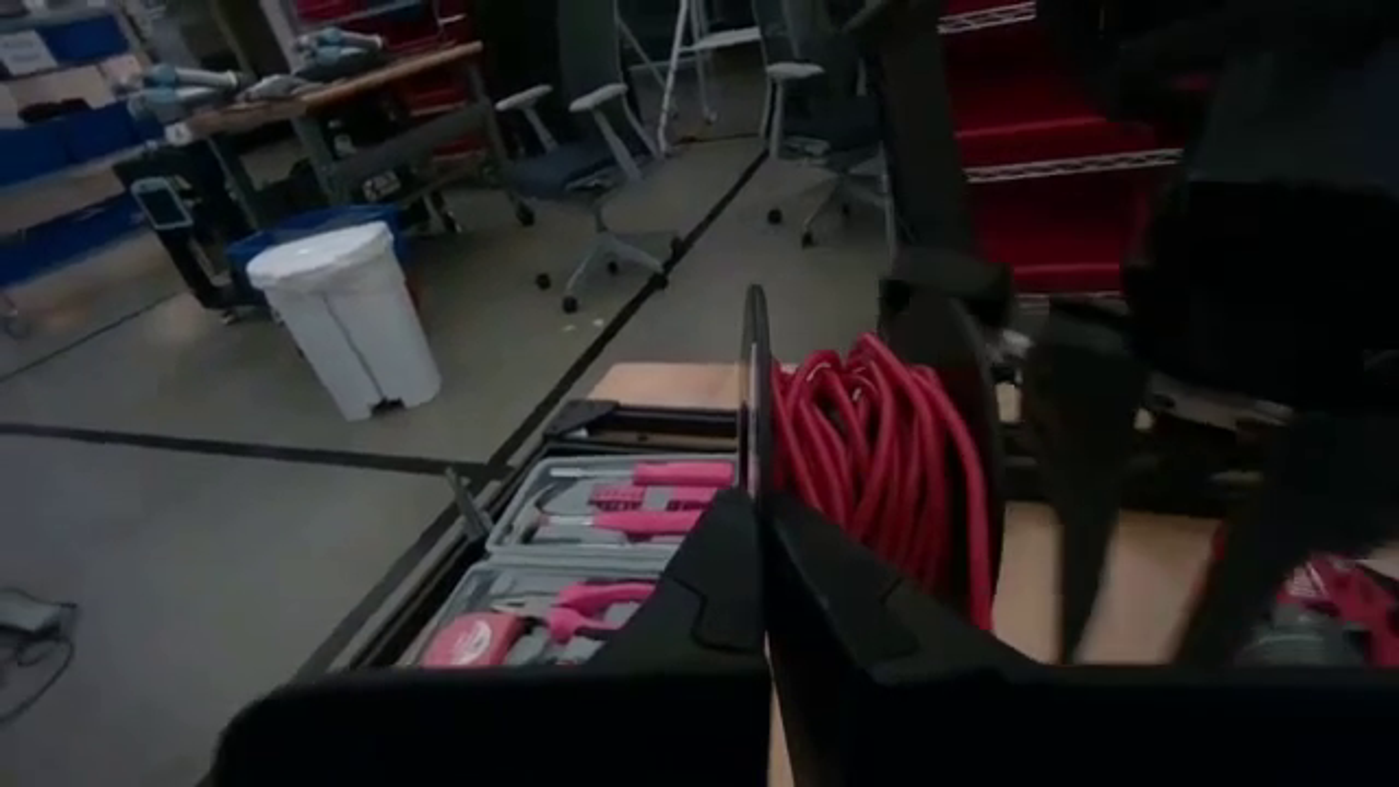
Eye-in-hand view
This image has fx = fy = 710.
<question>is the white bin near (328, 276) too wide for a gripper opening of 20 inches?
(A) Yes
(B) No</question>
<answer>B</answer>
<question>Assuming the white bin near (328, 276) stays put, should the tight red coil be carried down or up in the picture to reach it?
(A) down
(B) up</question>
<answer>B</answer>
<question>Tell me which way the white bin near (328, 276) should move sideways to be centred in the frame.
(A) left
(B) right</question>
<answer>B</answer>
<question>Seen from the wrist camera, is moving the white bin near (328, 276) toward the tight red coil a move to the right or to the left?
(A) right
(B) left</question>
<answer>A</answer>
<question>Which way does the tight red coil need to move relative to the camera to reach the white bin near (328, 276), farther or closer?
(A) closer
(B) farther</question>
<answer>B</answer>
